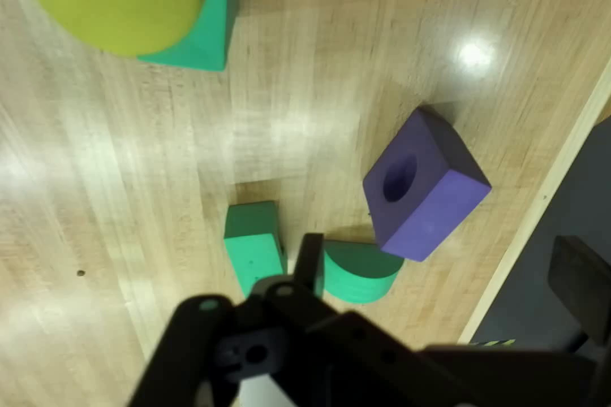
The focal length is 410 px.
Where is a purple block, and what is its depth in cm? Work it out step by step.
Pixel: (435, 210)
Edges: (374, 231), (462, 141)
Apparent span = sqrt((462 - 374)**2 + (231 - 141)**2) = 126 px
True span ~ 8.8 cm
Depth = focal length * true span / apparent span = 410 * 8.8 / 126 = 28.6 cm
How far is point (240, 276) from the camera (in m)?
0.33
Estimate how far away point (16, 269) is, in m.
0.34
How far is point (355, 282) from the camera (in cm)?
35.6
